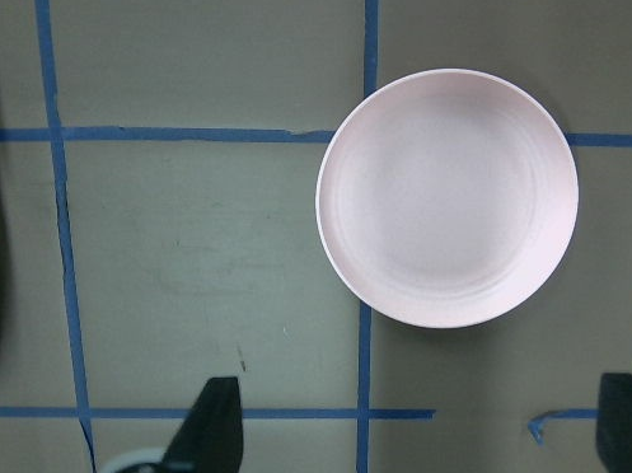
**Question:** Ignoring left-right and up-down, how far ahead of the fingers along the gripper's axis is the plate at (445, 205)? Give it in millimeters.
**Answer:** 318 mm

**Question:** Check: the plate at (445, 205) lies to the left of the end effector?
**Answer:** No

